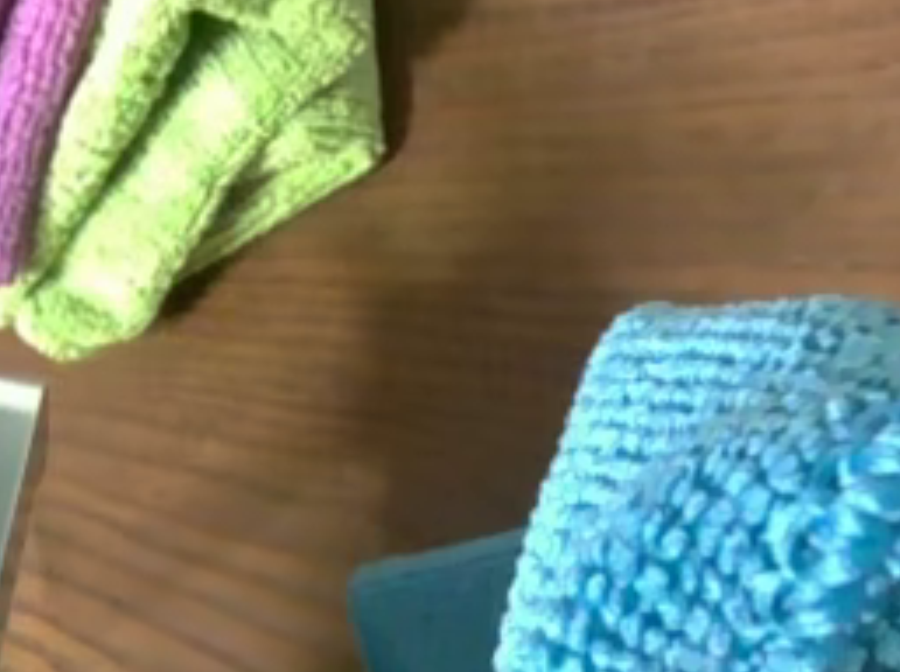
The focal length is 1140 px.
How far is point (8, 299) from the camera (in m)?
0.304
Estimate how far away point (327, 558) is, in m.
0.256
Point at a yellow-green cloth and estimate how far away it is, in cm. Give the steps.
Position in the image: (225, 113)
Edges: (95, 42), (352, 177)
Size in the image = sqrt((352 - 95)^2 + (177 - 42)^2) = 290 px
Actual size ≈ 6.2 cm
Depth = focal length * actual size / size in the image = 1140 * 6.2 / 290 = 24.4 cm
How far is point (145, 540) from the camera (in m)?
0.300
